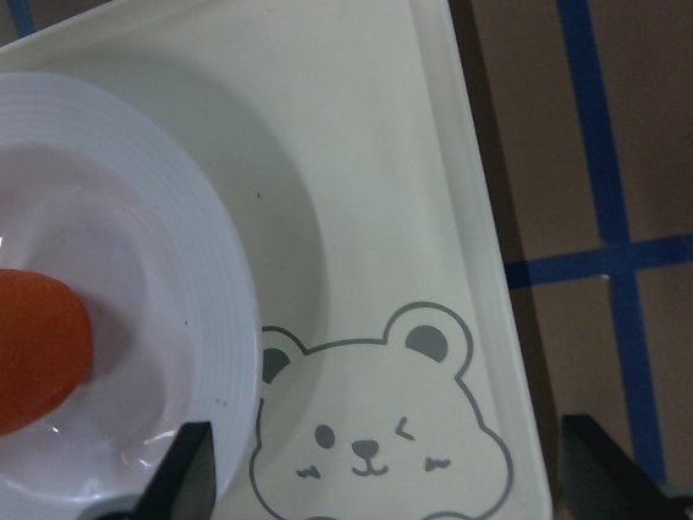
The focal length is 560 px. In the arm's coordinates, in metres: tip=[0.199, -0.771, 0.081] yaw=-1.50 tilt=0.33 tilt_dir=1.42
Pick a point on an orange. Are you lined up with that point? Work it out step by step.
Orange: pixel (18, 327)
Going straight down, the gripper lands at: (427, 369)
Gap right in the picture ≈ -0.160 m
Gap up in the picture ≈ 0.018 m
Picture right, in the arm's axes = (cos(yaw), sin(yaw)) = (cos(-1.50), sin(-1.50)) = (0.071, -0.997)
Picture up, in the arm's axes = (-sin(yaw), cos(yaw)) = (0.997, 0.071)
Move = gap right * picture right + gap up * picture up = -0.160 * (0.071, -0.997) + 0.018 * (0.997, 0.071) = (0.007, 0.161) m
New position = tip + move = (0.199, -0.771) + (0.007, 0.161) = (0.206, -0.610) m
Distance to move = sqrt(0.007^2 + 0.161^2) = 0.161 m
Lined up (within 0.02 m)? 0.161 >= 0.02, so no
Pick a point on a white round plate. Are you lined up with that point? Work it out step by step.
White round plate: pixel (71, 190)
Going straight down, the gripper lands at: (427, 369)
Gap right in the picture ≈ -0.167 m
Gap up in the picture ≈ 0.076 m
Picture right, in the arm's axes = (cos(yaw), sin(yaw)) = (cos(-1.50), sin(-1.50)) = (0.071, -0.997)
Picture up, in the arm's axes = (-sin(yaw), cos(yaw)) = (0.997, 0.071)
Move = gap right * picture right + gap up * picture up = -0.167 * (0.071, -0.997) + 0.076 * (0.997, 0.071) = (0.064, 0.172) m
New position = tip + move = (0.199, -0.771) + (0.064, 0.172) = (0.263, -0.599) m
Distance to move = sqrt(0.064^2 + 0.172^2) = 0.184 m
Lined up (within 0.02 m)? 0.184 >= 0.02, so no
